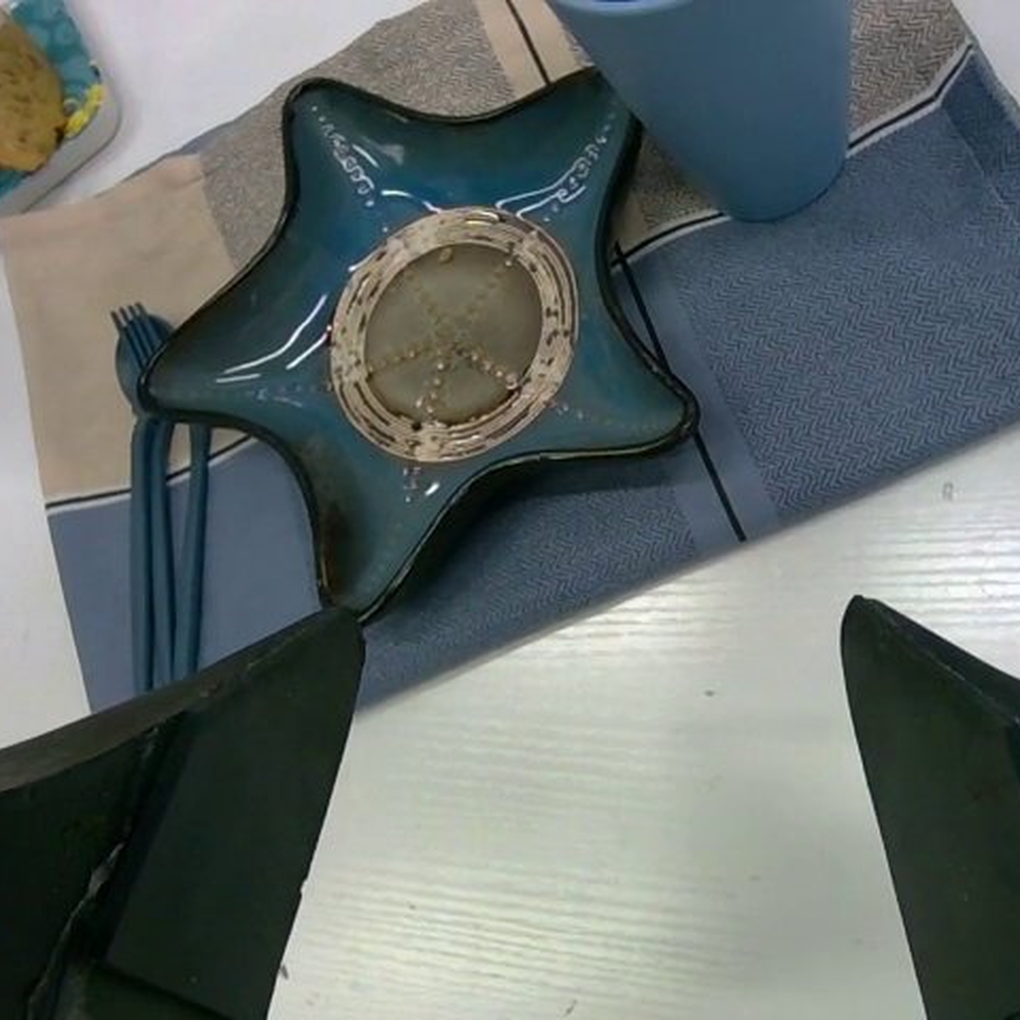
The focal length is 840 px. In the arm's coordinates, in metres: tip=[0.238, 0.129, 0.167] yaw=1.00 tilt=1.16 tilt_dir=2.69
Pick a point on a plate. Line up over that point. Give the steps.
Plate: at (349, 128)
Spot straight below the gripper: (728, 684)
Offset right in the image ≈ -0.134 m
Offset up in the image ≈ 0.216 m
Image right, in the arm's axes = (cos(yaw), sin(yaw)) = (cos(1.00), sin(1.00)) = (0.540, 0.841)
Image up, in the arm's axes = (-sin(yaw), cos(yaw)) = (-0.841, 0.540)
Move = offset right · image right + offset up · image up = -0.134 · (0.540, 0.841) + 0.216 · (-0.841, 0.540) = (-0.254, 0.004) m
New position = tip + move = (0.238, 0.129) + (-0.254, 0.004) = (-0.016, 0.133) m
Distance to move = √((-0.254)² + 0.004²) = 0.254 m
Lined up already (within 0.02 m)? 0.254 ≥ 0.02, so no
